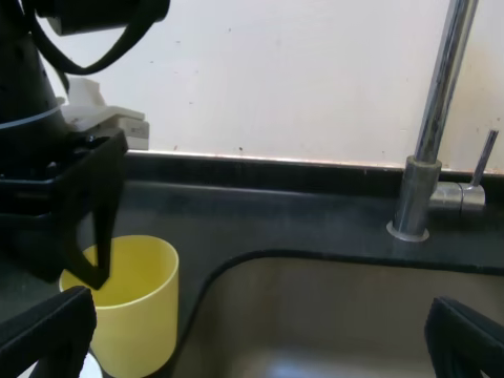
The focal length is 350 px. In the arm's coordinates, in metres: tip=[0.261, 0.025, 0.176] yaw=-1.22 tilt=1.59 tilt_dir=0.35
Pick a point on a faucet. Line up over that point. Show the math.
Faucet: at (432, 137)
Where the gripper would land: below the picture
Gap right in the picture ≈ 0.175 m
Gap up in the picture ≈ 0.282 m
Picture right, in the arm's axes = (cos(yaw), sin(yaw)) = (cos(-1.22), sin(-1.22)) = (0.344, -0.939)
Picture up, in the arm's axes = (-sin(yaw), cos(yaw)) = (0.939, 0.344)
Move = gap right * picture right + gap up * picture up = 0.175 * (0.344, -0.939) + 0.282 * (0.939, 0.344) = (0.325, -0.067) m
Goal = tip + move = (0.261, 0.025) + (0.325, -0.067) = (0.586, -0.042) m
Distance to move = sqrt(0.325^2 + (-0.067)^2) = 0.332 m
Lined up before the move (within 0.02 m)? 0.332 >= 0.02, so no
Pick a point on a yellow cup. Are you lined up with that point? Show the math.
Yellow cup: at (134, 305)
Where the gripper would land: below the picture
Gap right in the picture ≈ -0.079 m
Gap up in the picture ≈ 0.076 m
Picture right, in the arm's axes = (cos(yaw), sin(yaw)) = (cos(-1.22), sin(-1.22)) = (0.344, -0.939)
Picture up, in the arm's axes = (-sin(yaw), cos(yaw)) = (0.939, 0.344)
Move = gap right * picture right + gap up * picture up = -0.079 * (0.344, -0.939) + 0.076 * (0.939, 0.344) = (0.044, 0.100) m
Goal = tip + move = (0.261, 0.025) + (0.044, 0.100) = (0.305, 0.125) m
Distance to move = sqrt(0.044^2 + 0.100^2) = 0.109 m
Lined up (within 0.02 m)? 0.109 >= 0.02, so no
